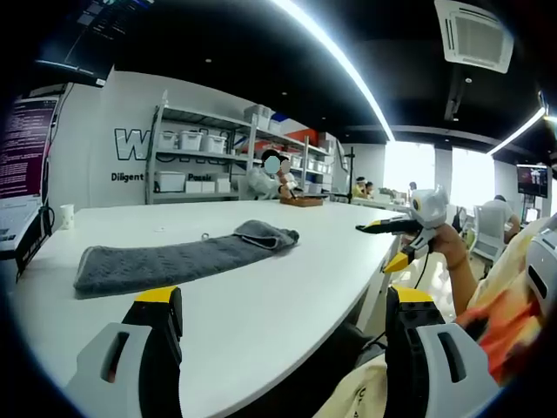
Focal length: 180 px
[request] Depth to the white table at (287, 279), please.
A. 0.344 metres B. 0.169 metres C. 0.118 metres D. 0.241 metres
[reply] A.
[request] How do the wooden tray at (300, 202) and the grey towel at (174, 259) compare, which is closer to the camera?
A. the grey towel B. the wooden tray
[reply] A.
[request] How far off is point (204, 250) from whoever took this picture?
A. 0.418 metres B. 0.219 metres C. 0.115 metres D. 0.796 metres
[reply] A.
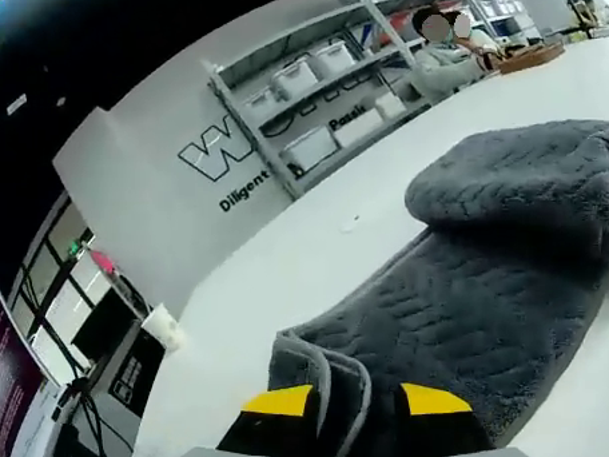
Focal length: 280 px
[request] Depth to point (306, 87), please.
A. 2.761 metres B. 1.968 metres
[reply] B.
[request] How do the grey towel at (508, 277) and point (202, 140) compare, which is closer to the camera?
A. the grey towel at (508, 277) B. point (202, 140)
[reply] A.
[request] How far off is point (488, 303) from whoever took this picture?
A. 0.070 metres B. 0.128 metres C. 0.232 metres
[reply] B.
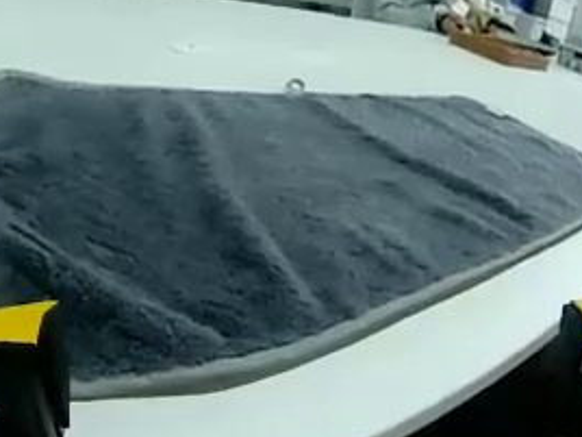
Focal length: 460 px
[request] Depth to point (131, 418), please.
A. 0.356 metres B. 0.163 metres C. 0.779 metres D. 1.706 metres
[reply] B.
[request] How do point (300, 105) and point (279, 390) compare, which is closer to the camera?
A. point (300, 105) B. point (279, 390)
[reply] B.
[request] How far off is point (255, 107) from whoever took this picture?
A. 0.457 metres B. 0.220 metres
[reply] A.
